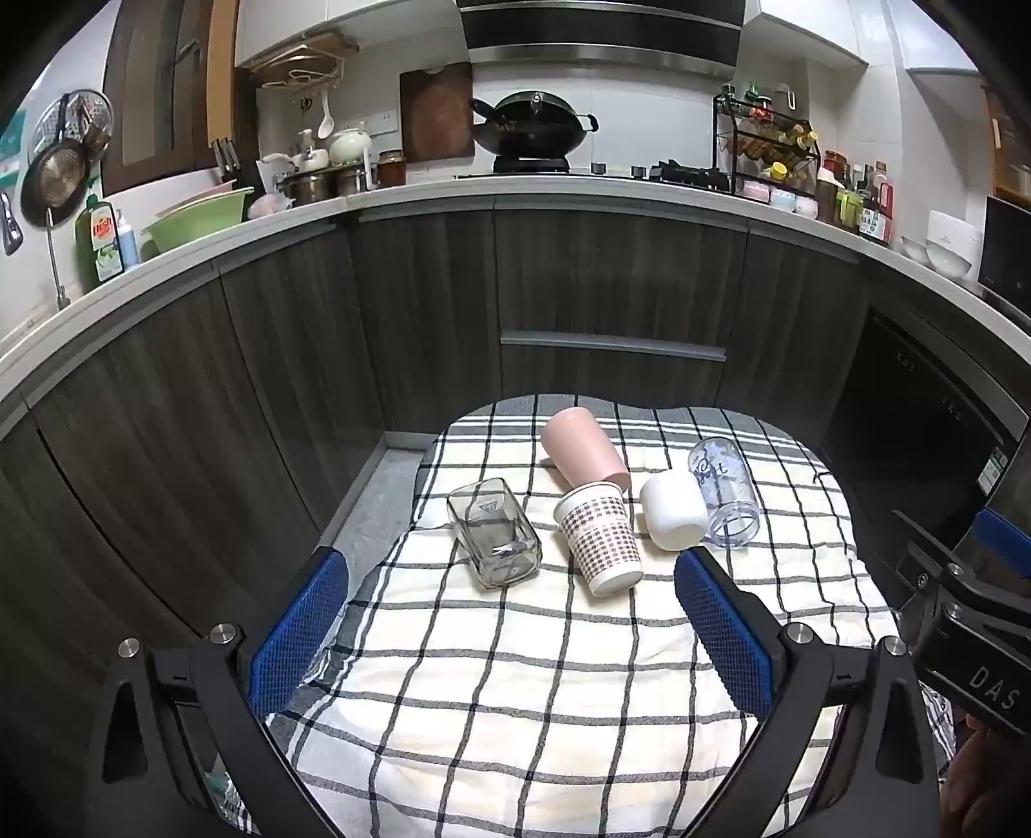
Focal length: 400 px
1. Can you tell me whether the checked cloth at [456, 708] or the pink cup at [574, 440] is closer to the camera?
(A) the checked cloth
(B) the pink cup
A
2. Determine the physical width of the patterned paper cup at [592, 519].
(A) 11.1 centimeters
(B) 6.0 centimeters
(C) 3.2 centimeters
B
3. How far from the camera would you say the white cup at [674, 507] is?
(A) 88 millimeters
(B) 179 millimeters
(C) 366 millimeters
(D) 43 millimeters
C
